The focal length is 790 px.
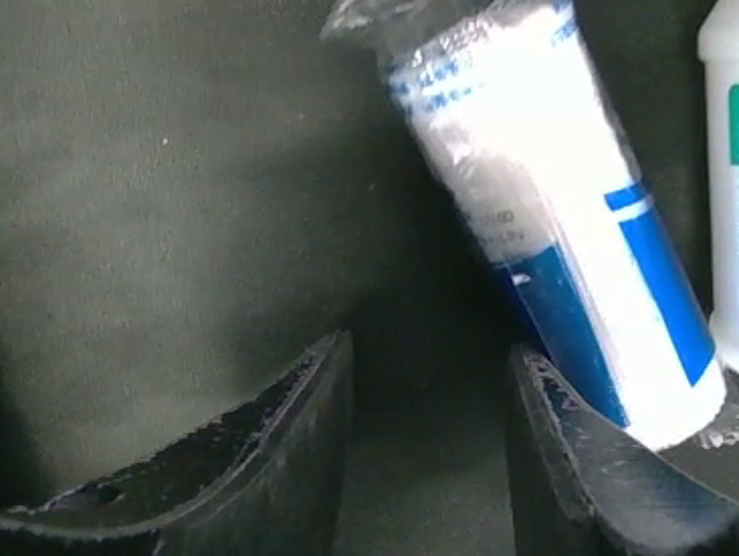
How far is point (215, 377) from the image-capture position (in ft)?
0.515

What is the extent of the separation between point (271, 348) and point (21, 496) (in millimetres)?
54

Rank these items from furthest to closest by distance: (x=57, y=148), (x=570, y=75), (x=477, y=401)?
1. (x=477, y=401)
2. (x=57, y=148)
3. (x=570, y=75)

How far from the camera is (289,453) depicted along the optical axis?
0.097m

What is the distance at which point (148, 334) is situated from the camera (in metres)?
0.153

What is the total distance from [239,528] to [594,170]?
0.259 ft

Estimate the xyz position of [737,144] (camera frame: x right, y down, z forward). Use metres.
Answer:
(0.062, -0.022, 0.127)

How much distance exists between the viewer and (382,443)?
16.6 centimetres

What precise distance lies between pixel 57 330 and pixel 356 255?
5.6 centimetres

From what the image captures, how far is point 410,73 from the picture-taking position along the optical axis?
4.87 inches

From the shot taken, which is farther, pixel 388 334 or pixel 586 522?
pixel 388 334

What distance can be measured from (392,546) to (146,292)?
0.076 meters

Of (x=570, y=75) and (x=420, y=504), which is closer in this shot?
(x=570, y=75)

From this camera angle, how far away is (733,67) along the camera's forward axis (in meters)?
0.124

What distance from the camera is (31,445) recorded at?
0.510 feet

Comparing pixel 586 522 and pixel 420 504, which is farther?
pixel 420 504

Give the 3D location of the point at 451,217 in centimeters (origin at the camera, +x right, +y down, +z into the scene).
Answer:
(1.6, -1.2, 15.4)

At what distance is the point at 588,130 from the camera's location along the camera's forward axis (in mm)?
123

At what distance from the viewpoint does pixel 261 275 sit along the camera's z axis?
153 millimetres

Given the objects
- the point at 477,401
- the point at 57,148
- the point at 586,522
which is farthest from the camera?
the point at 477,401

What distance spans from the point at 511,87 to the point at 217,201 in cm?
5.9

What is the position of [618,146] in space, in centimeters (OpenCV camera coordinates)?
(4.1, -2.2, 12.6)

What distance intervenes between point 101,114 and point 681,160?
110 mm
